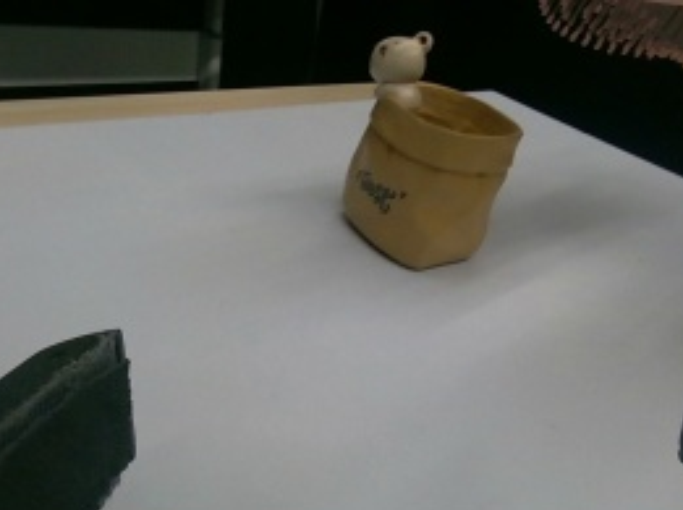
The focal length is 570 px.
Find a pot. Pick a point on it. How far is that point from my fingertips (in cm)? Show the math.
Where the fingertips would meet: pixel (404, 351), depth ~ 11.4 cm
Pot: pixel (427, 179), depth ~ 27.5 cm
Ahead = object depth - fingertip depth = 27.5 - 11.4 = 16.1 cm
Right of the fingertips ~ 2.5 cm
Down from the fingertips ~ -7.3 cm
Straight-line distance = sqrt(ahead**2 + right**2 + down**2) = sqrt(16.1**2 + 2.5**2 + (-7.3)**2) = 17.9 cm
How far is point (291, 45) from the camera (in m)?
2.081
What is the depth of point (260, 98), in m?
0.540
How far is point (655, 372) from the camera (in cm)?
28.4
